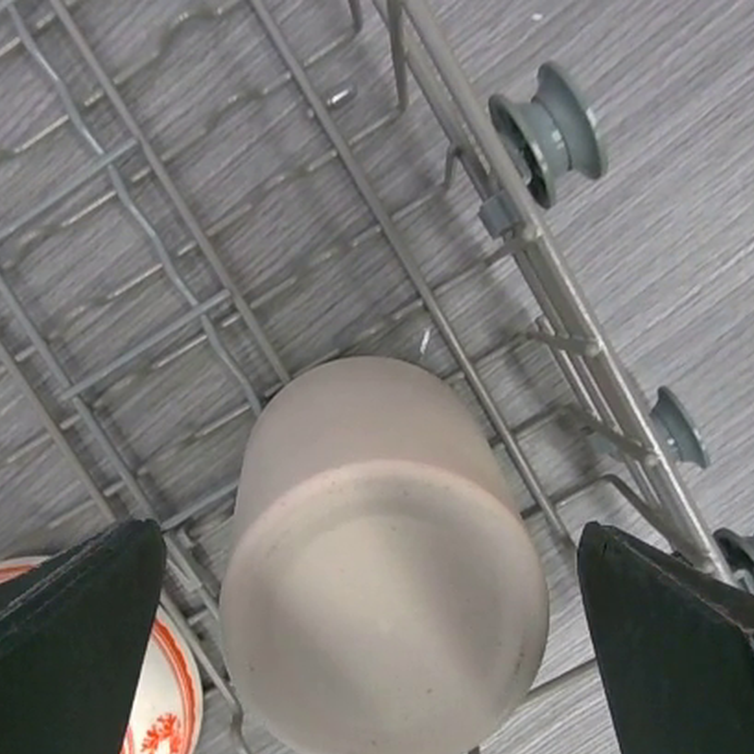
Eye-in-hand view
Question: To get the dish rack at <58, 314> out of the picture by the shortest sideways route, do I slide it left or right?
Answer: left

Question: Does a leftward nudge carry the dish rack at <58, 314> away from the centre or toward the centre of the image?
Answer: away from the centre

